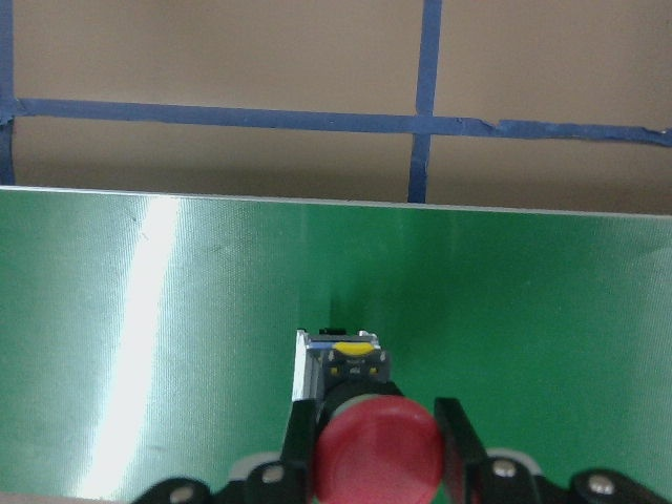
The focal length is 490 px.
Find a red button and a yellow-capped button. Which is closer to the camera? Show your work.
Red button: at (379, 452), depth ~ 13.6 cm
Yellow-capped button: at (353, 349), depth ~ 17.6 cm
Depths: 13.6 < 17.6
Closer: red button
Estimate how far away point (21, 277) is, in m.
0.229
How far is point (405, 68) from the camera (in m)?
0.269
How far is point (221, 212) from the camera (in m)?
0.218
